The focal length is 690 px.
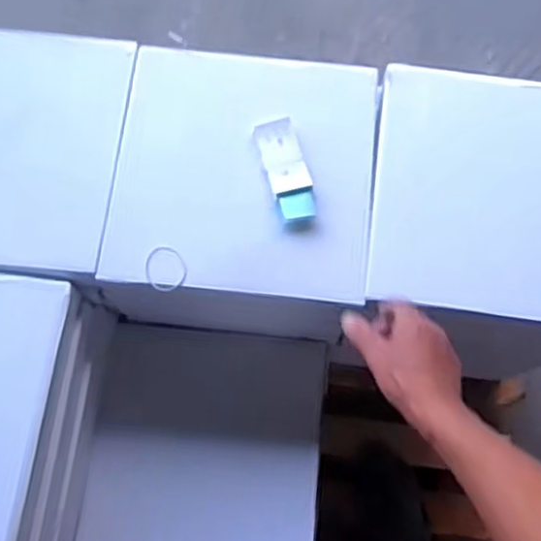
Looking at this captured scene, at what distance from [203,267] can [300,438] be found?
1.144 ft

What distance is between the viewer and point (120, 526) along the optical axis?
102.2 centimetres

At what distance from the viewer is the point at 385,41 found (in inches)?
60.61

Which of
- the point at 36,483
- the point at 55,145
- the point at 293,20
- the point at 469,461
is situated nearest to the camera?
the point at 469,461

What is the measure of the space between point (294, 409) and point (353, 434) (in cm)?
26.3

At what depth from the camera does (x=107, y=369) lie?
1040 mm

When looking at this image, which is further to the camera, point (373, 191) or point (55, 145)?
point (55, 145)

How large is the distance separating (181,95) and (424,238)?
36.0 centimetres

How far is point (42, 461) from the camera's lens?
829 millimetres

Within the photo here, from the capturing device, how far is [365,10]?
1.554m

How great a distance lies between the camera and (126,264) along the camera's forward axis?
0.833 metres

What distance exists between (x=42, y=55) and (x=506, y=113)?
636mm

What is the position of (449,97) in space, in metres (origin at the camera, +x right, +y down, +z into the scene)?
(0.233, -0.226, 0.874)

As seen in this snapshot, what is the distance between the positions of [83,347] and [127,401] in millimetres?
156

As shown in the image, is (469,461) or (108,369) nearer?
(469,461)

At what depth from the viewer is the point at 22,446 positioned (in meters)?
0.790

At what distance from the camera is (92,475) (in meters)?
1.018

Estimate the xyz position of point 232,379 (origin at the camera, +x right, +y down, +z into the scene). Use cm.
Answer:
(-5.6, 15.6, 106.7)

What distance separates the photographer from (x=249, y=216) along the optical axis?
0.838 meters

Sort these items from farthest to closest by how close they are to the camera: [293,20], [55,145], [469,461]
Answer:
1. [293,20]
2. [55,145]
3. [469,461]

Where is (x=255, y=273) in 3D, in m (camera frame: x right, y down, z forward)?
(-0.017, 0.001, 0.827)

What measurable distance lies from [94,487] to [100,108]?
0.526m
